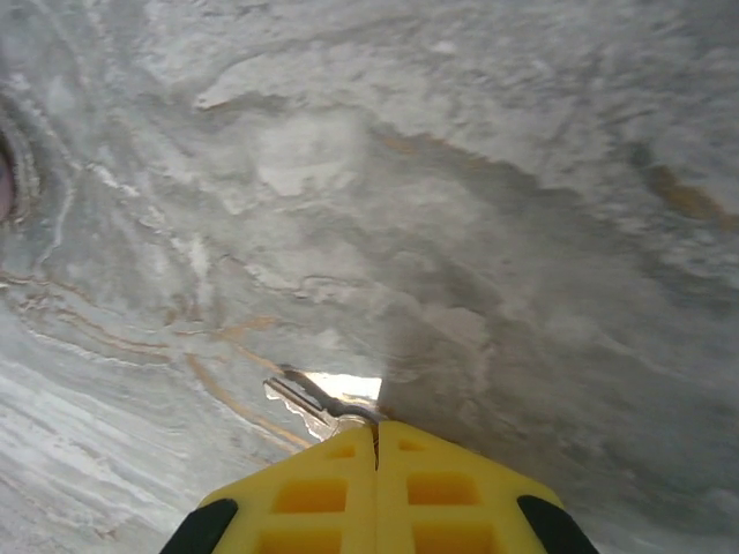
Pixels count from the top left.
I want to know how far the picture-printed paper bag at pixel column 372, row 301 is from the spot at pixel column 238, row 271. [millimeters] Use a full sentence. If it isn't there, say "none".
none
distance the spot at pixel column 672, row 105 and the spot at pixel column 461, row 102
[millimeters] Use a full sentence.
Measured in 3D, the distance from the spot at pixel column 672, row 105 to the spot at pixel column 461, row 102 is 30 mm.
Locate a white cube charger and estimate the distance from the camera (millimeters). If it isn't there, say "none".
none
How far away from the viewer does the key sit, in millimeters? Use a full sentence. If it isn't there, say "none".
Seen from the camera, the key lies at a depth of 101 mm.
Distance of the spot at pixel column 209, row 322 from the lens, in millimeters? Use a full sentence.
The camera sees the spot at pixel column 209, row 322 at a depth of 107 mm.
